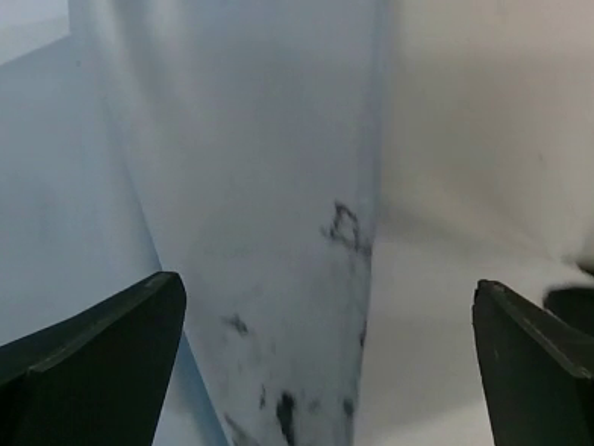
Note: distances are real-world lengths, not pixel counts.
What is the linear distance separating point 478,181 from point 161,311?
9.8 cm

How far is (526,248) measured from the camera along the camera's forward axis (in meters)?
0.18

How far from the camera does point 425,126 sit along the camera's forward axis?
17.1 centimetres

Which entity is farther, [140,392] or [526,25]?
[526,25]

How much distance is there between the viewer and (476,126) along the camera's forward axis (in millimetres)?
169

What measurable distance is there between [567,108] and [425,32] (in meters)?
0.05

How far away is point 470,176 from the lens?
17.4 cm

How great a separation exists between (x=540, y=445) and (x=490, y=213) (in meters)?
0.09

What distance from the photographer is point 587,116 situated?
0.546 ft

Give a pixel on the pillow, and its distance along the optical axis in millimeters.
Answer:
[576,52], 162 millimeters

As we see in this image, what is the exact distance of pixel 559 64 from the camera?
16.4cm

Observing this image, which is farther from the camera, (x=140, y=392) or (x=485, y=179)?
(x=485, y=179)

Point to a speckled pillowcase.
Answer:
(258, 158)

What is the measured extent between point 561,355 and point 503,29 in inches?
4.20

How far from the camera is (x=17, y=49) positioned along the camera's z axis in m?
0.28

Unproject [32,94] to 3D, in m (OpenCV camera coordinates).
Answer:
(-0.114, -0.056, 0.268)

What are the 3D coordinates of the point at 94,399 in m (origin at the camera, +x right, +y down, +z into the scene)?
(-0.033, 0.029, 0.102)

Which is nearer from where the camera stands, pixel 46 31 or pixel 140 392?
pixel 140 392

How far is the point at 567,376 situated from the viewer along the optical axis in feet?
0.27
